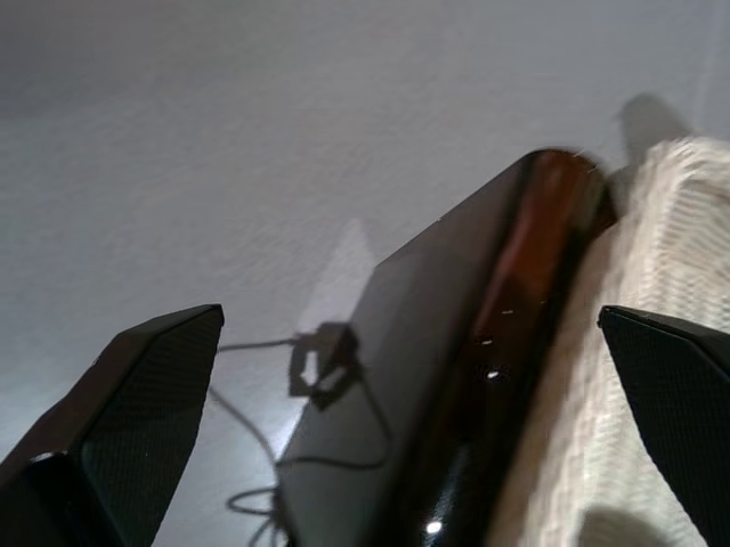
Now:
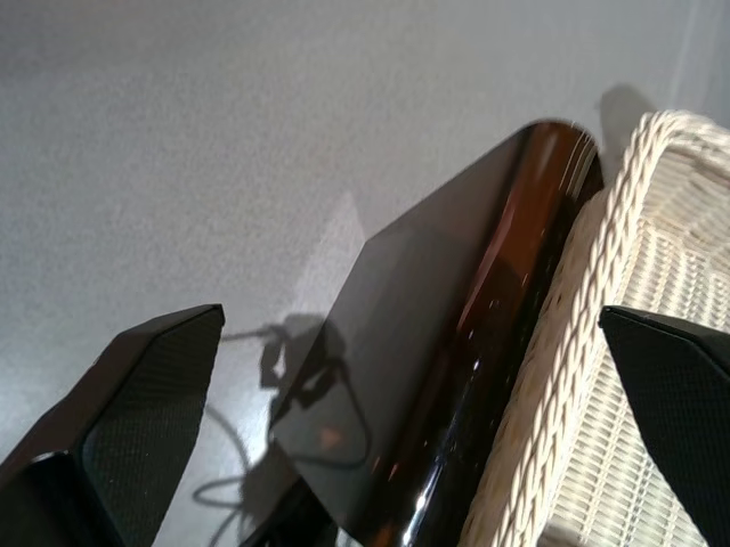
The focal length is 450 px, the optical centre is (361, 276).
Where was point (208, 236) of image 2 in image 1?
[212, 268]
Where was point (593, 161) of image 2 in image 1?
[604, 192]
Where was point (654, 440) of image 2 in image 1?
on the gripper
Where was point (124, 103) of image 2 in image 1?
[130, 136]
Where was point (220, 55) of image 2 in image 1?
[224, 84]
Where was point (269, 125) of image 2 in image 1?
[274, 153]
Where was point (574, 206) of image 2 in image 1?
[583, 243]
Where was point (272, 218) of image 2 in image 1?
[276, 247]
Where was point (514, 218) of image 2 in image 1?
[516, 257]
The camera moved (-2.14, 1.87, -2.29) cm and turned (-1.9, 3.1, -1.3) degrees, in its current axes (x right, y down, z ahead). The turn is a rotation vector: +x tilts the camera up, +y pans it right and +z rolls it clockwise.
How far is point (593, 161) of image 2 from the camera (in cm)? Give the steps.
Match in image 1: (604, 192)
Lens distortion: small
With the camera's turn undone = (604, 192) rotated by (1.9, -3.1, 1.3) degrees = (577, 184)
Parallax in y = 184 − 161 = 23 px
Pixels from centre = 184 − 276 = -92 px
Depth = (focal length × move down − pixels from centre × move ahead) ÷ parallax = (450 × 1.87 − (-92) × (-2.29)) ÷ 23 = (841.5 − 210.68) ÷ 23 = 630.82 ÷ 23 = 27.4 cm
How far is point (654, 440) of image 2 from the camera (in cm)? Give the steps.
Match in image 1: it moves with the camera, so can't triangulate
Depth by eye ≈ 8.8 cm
